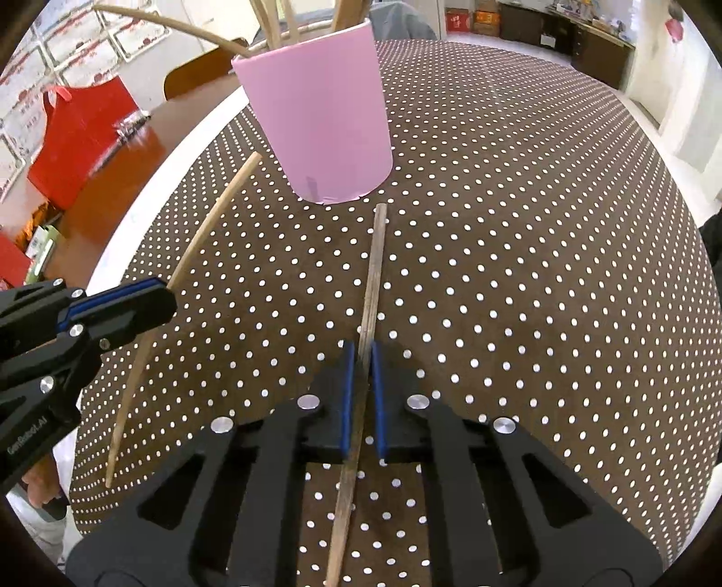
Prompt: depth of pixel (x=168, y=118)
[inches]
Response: 17.6 in

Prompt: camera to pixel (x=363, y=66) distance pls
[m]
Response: 0.120 m

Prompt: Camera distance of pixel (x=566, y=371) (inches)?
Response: 4.6 in

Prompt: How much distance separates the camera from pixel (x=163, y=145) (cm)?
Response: 35.5 cm

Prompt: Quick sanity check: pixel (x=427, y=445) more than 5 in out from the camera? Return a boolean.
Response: False

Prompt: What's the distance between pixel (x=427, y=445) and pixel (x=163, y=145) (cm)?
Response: 54.1 cm

